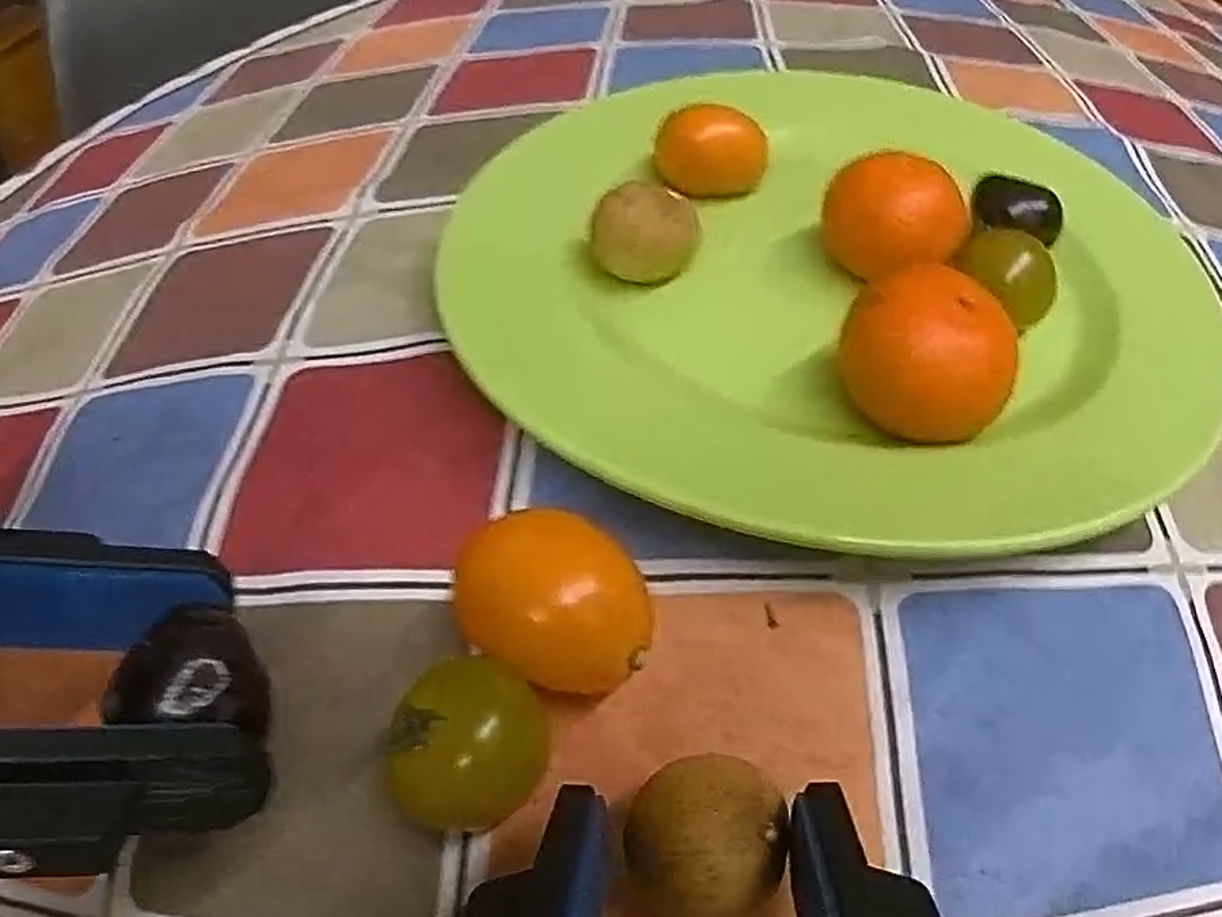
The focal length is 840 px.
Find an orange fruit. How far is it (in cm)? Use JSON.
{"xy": [546, 594], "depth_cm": 13.6}
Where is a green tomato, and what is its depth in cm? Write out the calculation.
Pixel: (470, 728)
Endpoints: (467, 656), (467, 830)
Span in the image = 830 - 656 = 174 px
Actual span ≈ 2.8 cm
Depth = focal length * actual span / span in the image = 840 * 2.8 / 174 = 13.5 cm
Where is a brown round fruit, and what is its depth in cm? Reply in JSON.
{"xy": [704, 826], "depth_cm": 11.0}
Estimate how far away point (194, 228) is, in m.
0.257
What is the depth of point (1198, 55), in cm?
40.8
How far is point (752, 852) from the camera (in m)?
0.110
